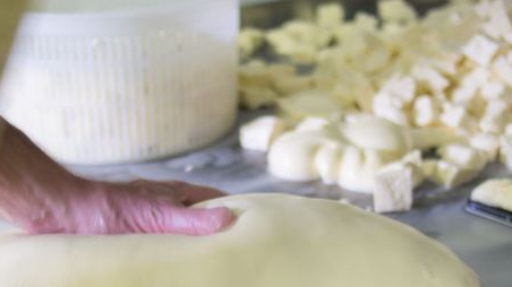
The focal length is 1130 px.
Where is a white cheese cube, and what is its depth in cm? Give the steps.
Position in the image: (393, 188)
Endpoints: (383, 211), (403, 163)
Apparent size = sqrt((403 - 383)**2 + (211 - 163)**2) = 52 px
True size ~ 5.1 cm
Depth = focal length * true size / apparent size = 1130 * 5.1 / 52 = 110.8 cm
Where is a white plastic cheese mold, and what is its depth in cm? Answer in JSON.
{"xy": [125, 64], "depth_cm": 120.6}
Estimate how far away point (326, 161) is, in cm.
117.2
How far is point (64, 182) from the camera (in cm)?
86.9
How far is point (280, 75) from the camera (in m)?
1.530
